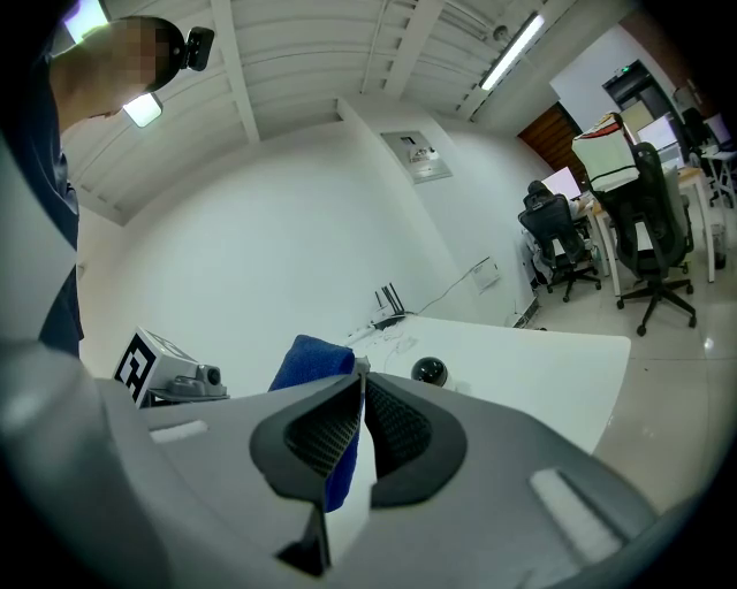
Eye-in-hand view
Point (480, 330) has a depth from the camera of 462 mm.
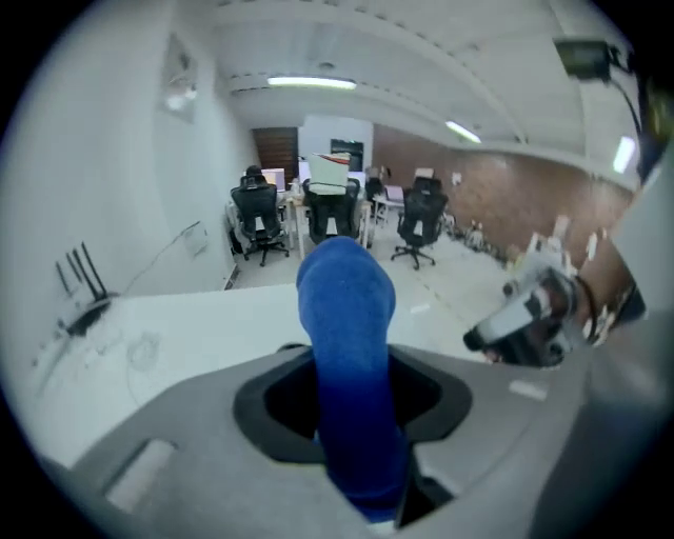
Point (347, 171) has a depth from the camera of 1141 mm.
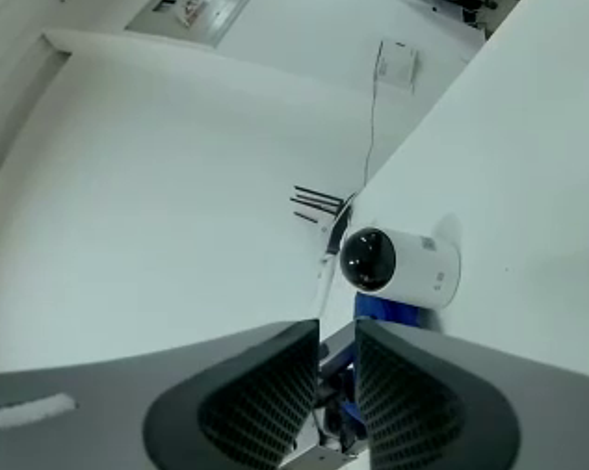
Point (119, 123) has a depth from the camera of 1310 mm.
